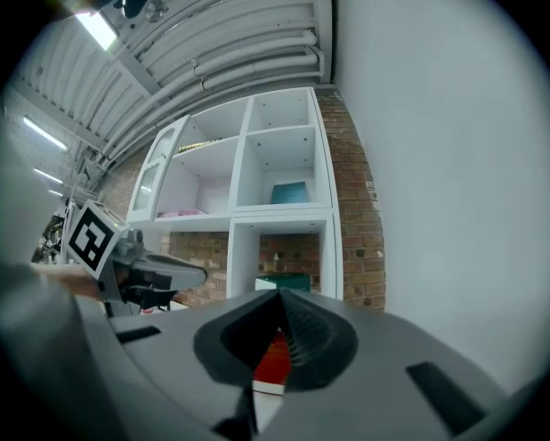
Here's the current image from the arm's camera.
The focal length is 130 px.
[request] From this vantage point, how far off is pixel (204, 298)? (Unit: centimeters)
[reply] 66.8
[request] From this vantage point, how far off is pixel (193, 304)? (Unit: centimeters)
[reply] 67.1
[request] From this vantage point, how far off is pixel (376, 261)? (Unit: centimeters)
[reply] 53.9
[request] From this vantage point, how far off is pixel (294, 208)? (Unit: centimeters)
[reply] 35.3
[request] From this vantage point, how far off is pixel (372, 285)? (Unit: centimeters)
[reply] 51.8
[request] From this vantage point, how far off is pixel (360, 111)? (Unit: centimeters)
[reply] 60.6
